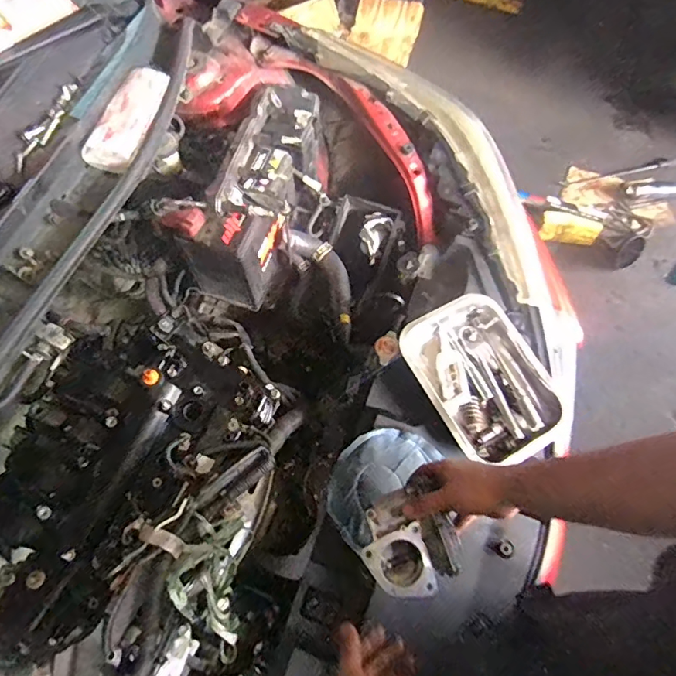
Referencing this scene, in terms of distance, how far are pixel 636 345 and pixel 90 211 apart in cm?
190.3

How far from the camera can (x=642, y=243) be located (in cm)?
197.3

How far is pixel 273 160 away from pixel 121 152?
0.254m

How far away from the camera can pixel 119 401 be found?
834mm

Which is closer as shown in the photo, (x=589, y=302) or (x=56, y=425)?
(x=56, y=425)

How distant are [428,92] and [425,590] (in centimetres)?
87.1

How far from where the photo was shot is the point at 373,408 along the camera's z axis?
31.10 inches

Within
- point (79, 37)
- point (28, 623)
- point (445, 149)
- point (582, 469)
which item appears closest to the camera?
point (582, 469)

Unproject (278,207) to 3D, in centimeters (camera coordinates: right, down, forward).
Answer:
(-10.2, -22.2, 82.6)

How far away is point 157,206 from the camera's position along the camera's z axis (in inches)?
29.37

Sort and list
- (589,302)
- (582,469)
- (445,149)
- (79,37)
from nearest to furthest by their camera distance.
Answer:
(582,469) < (79,37) < (445,149) < (589,302)

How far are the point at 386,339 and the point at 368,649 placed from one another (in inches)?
17.16

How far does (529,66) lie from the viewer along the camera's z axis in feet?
8.050

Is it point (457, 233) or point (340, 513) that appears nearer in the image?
point (340, 513)

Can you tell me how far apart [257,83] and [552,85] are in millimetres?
2006

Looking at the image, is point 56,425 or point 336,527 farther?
point 56,425

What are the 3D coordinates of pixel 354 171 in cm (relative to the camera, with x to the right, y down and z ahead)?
(3.8, -38.3, 111.4)

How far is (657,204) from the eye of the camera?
6.675 ft

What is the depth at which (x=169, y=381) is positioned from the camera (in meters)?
0.738

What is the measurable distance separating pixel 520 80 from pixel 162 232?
235.4cm

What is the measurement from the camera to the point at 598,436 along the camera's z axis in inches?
69.72

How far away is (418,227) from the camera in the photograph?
94.2 centimetres

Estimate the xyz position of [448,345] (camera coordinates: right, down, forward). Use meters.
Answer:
(0.179, 0.012, 0.787)
